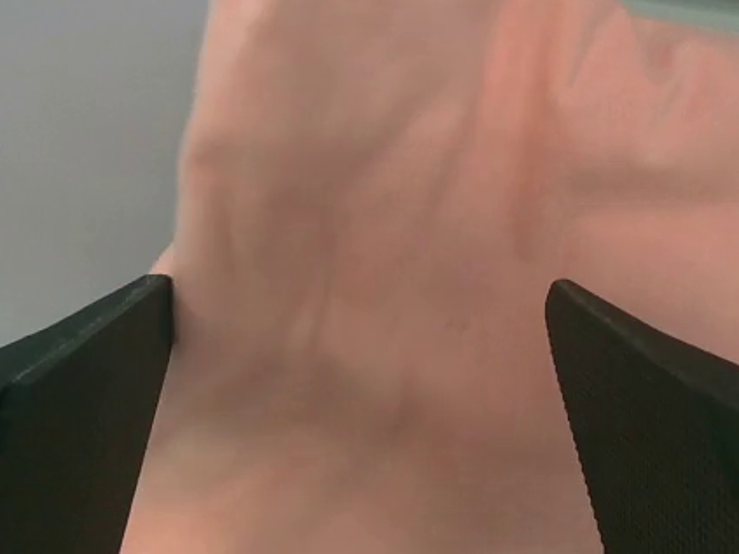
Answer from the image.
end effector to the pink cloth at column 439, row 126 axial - 0.052 m
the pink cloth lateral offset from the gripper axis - 0.022 m right
